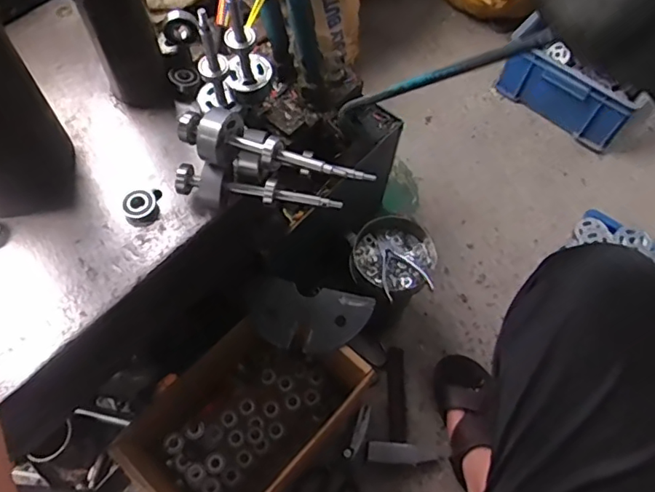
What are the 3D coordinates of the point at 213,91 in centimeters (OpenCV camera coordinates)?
(-12.6, -17.1, 58.5)

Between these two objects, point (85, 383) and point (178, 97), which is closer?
point (178, 97)

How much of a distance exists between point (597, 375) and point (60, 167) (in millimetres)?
560

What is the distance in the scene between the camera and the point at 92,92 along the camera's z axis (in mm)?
612

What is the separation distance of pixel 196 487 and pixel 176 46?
2.055ft

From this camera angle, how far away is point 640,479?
0.457m

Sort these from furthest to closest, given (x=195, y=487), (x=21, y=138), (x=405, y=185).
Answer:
(x=405, y=185), (x=195, y=487), (x=21, y=138)

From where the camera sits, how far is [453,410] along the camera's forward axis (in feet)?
2.880

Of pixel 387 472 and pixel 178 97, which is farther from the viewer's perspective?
pixel 387 472

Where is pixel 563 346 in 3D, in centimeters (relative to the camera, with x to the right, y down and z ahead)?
(21.8, 9.3, 48.9)

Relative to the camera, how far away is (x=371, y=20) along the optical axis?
1312mm

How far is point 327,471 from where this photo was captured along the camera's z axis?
0.860 m

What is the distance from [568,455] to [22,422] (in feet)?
2.361

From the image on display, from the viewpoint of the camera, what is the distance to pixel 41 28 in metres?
0.660

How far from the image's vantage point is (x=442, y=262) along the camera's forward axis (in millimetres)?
1051

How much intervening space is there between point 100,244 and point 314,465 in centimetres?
53.1

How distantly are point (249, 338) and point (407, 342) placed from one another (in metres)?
0.290

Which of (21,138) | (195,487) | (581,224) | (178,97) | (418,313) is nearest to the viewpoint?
(21,138)

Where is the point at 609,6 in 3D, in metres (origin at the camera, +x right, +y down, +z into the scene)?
(0.147, -0.125, 0.276)

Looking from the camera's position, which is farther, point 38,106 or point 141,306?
point 141,306

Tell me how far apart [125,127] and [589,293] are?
517 mm

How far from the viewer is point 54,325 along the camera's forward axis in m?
0.490

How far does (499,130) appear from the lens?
1.224 m
